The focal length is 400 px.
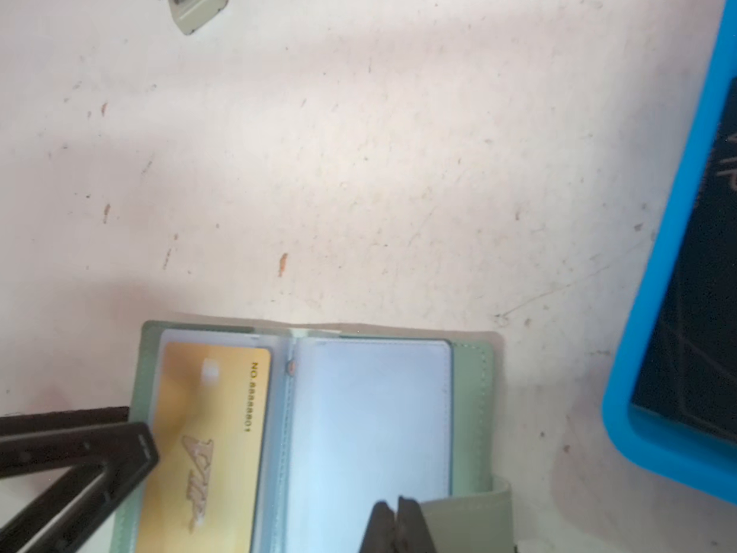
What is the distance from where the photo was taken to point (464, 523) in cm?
9.5

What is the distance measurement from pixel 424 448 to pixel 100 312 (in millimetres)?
183

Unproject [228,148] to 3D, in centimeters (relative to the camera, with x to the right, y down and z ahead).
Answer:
(-6.8, -5.8, 20.2)

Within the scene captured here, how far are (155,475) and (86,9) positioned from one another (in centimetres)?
27.9

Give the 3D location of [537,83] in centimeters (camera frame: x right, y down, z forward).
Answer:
(6.3, -6.7, 14.7)

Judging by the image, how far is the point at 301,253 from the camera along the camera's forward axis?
0.17 metres

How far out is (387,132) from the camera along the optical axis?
0.550 ft

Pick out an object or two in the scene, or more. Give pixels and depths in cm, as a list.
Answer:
- tray [651, 309]: 8.6 cm

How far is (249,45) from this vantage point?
0.21 m

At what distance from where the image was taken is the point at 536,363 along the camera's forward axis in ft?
0.42

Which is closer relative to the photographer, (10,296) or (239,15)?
(239,15)

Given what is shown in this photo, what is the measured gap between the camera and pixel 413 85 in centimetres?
16.7

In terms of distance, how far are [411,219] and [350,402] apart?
6.9 cm

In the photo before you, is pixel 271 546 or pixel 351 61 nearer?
pixel 271 546

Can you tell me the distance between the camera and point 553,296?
0.13 metres

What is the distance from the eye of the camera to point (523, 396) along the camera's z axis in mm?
128

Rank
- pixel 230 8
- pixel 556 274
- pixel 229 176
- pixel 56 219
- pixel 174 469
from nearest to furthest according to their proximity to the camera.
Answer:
pixel 556 274
pixel 174 469
pixel 229 176
pixel 230 8
pixel 56 219

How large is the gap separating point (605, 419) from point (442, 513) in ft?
0.14
